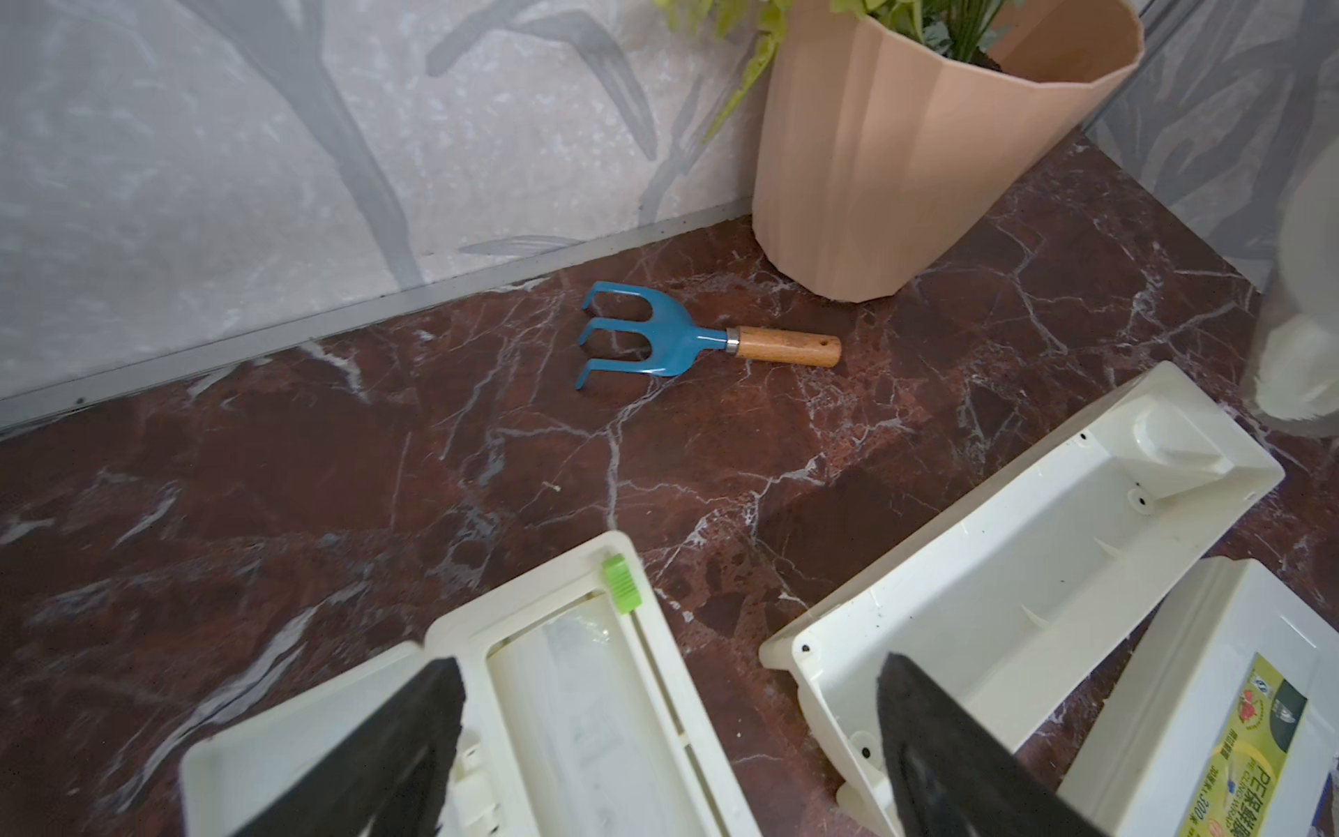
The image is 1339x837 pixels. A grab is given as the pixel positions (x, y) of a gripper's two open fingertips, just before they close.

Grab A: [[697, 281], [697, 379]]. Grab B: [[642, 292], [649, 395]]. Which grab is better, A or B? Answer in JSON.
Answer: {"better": "B", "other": "slips"}

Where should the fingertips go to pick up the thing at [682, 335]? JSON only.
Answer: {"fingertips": [[721, 316], [722, 386]]}

